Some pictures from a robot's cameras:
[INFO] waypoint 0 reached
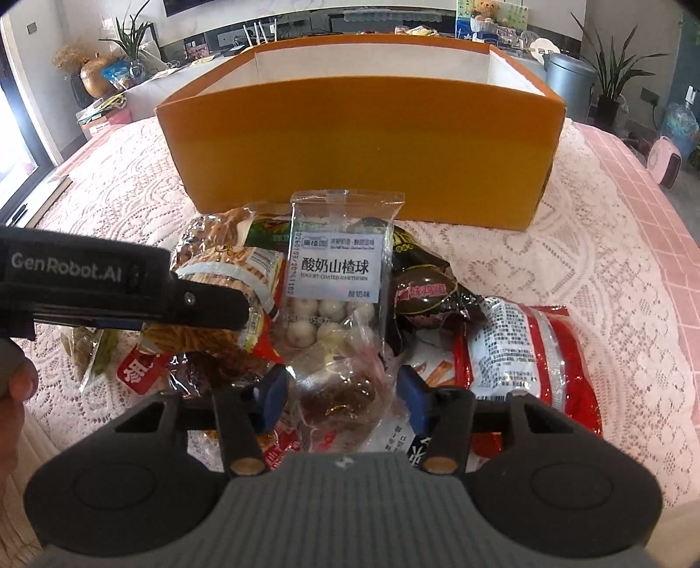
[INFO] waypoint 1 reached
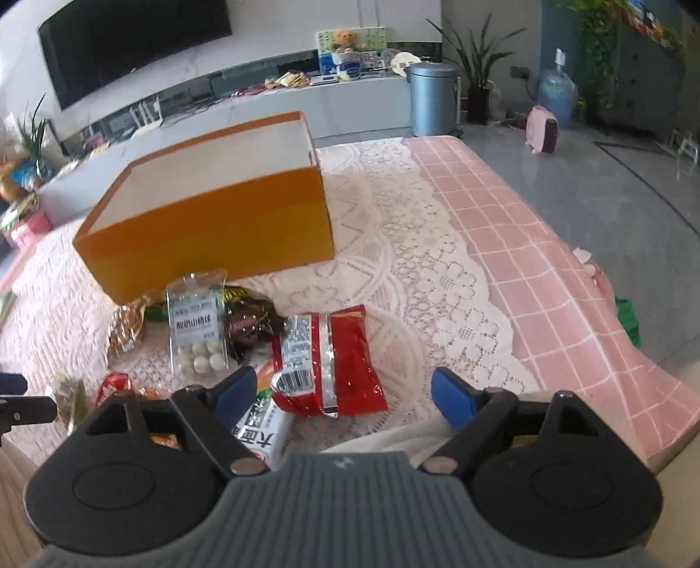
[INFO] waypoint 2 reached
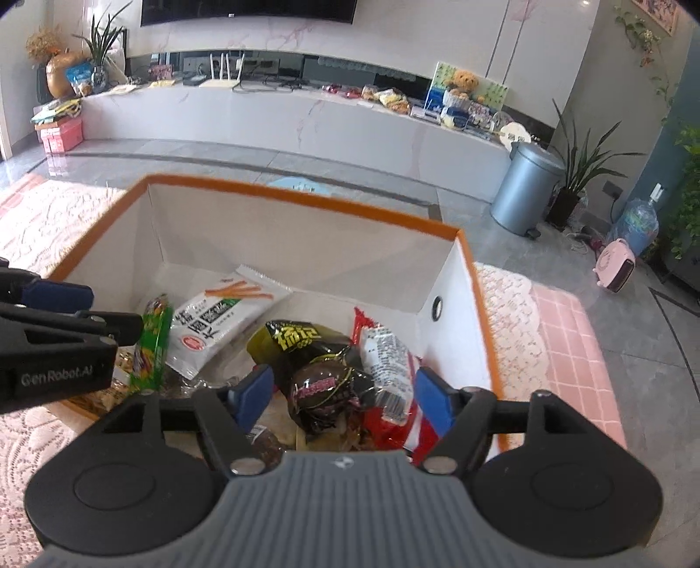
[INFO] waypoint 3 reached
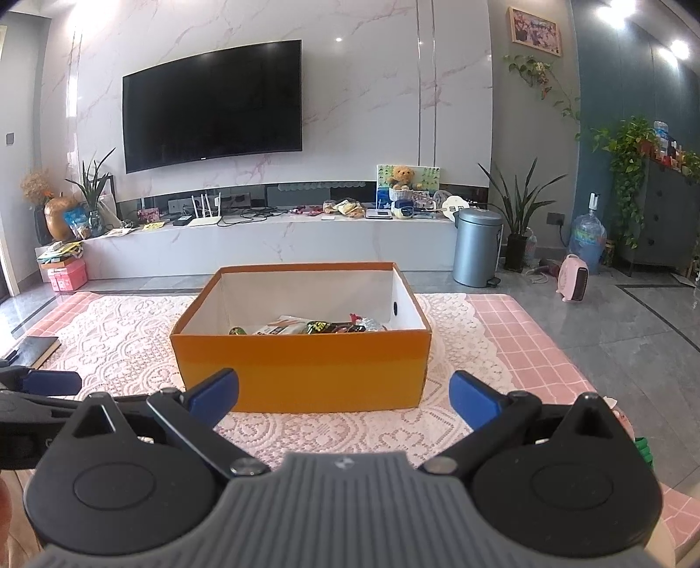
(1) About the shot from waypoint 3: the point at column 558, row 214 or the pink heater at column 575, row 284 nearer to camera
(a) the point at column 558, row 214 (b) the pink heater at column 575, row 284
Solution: b
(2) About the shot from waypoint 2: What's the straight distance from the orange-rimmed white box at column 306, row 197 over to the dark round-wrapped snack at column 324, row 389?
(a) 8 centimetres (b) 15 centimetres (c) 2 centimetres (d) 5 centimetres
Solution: b
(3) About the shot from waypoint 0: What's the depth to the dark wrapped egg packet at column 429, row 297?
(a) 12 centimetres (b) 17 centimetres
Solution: b
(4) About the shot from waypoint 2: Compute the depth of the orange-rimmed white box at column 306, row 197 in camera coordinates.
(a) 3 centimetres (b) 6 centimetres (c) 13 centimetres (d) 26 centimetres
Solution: d
